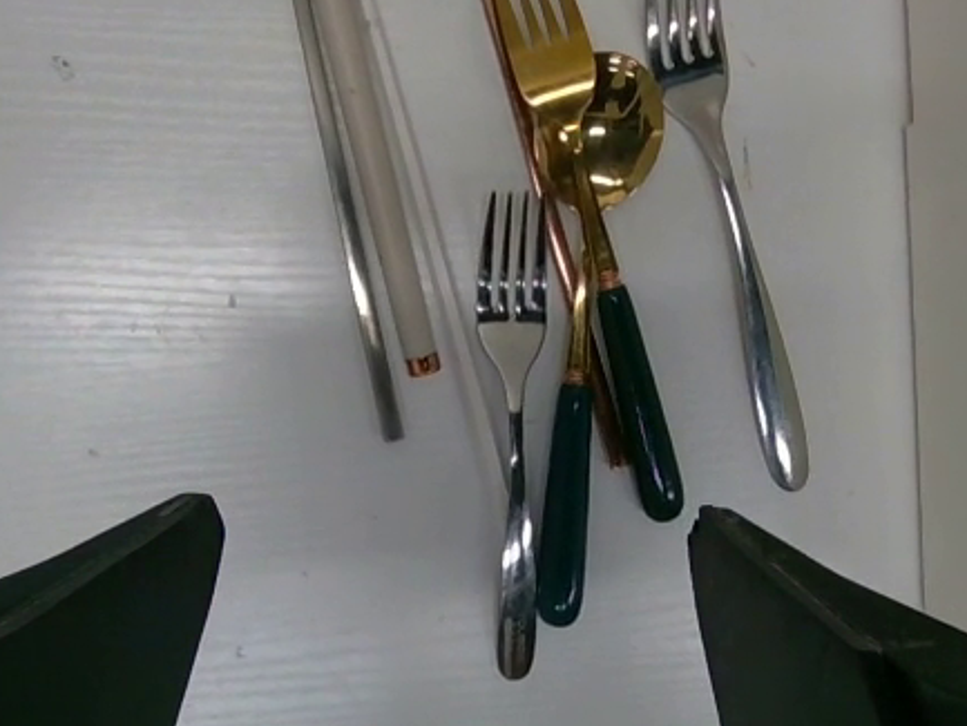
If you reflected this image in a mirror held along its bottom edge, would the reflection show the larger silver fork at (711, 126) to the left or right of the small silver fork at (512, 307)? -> Right
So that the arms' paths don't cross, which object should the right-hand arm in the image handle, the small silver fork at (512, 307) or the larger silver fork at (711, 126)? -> The larger silver fork
